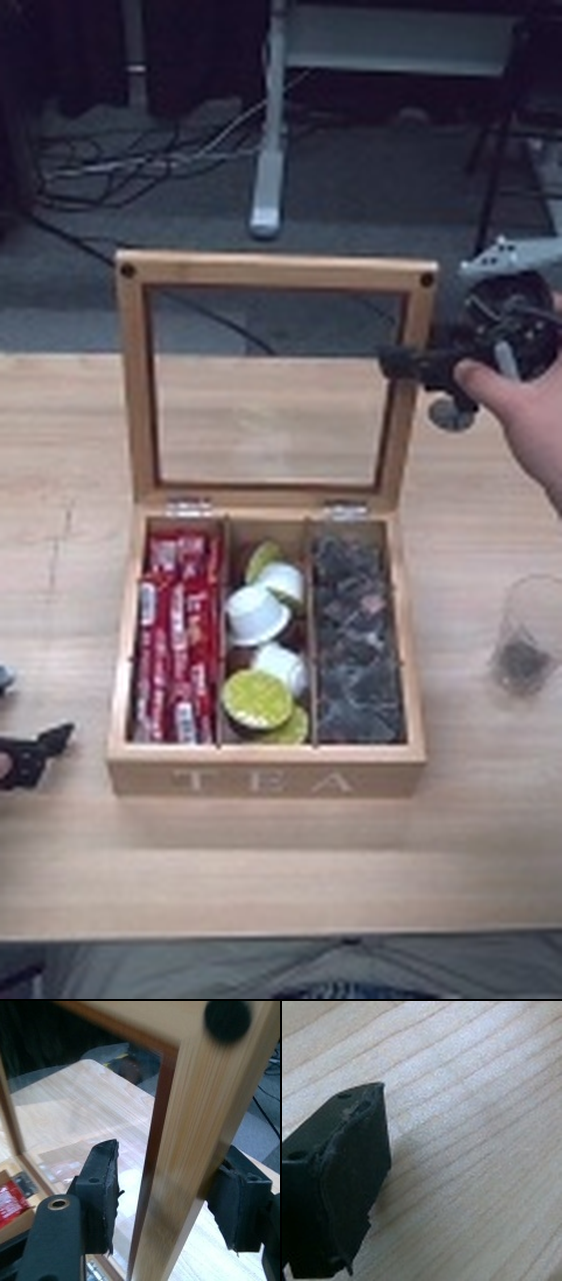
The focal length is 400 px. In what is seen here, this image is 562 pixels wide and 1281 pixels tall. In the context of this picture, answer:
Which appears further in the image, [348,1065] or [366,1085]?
[348,1065]

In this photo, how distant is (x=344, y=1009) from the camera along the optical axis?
126mm

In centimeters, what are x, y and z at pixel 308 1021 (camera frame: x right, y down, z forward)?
(-3.4, -3.6, 12.6)

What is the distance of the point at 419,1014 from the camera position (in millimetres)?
122

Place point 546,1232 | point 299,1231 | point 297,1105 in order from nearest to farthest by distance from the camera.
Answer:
point 299,1231
point 546,1232
point 297,1105

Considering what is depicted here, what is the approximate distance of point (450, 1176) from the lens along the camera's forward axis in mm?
102

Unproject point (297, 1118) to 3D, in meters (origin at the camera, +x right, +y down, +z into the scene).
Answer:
(-0.033, -0.006, 0.115)

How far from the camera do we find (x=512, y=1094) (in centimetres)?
10.7

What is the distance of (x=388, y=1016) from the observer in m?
0.123

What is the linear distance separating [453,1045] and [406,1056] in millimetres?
14

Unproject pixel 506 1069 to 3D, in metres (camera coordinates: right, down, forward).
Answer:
(0.024, -0.021, 0.110)

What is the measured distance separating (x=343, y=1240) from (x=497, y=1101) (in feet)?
0.180

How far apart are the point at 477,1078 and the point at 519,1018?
0.025m

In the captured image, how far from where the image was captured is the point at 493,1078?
0.110m

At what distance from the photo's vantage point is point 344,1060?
119 millimetres

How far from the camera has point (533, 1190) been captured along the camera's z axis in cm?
9.7

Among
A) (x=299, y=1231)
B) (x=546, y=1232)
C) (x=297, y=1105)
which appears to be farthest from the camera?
(x=297, y=1105)

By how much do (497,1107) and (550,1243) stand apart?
1.51 inches

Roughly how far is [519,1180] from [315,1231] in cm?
5.0

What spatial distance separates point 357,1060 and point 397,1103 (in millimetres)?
19

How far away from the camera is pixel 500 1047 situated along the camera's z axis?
113 millimetres

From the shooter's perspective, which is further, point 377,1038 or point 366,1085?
point 377,1038

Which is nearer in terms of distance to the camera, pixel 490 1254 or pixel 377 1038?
pixel 490 1254
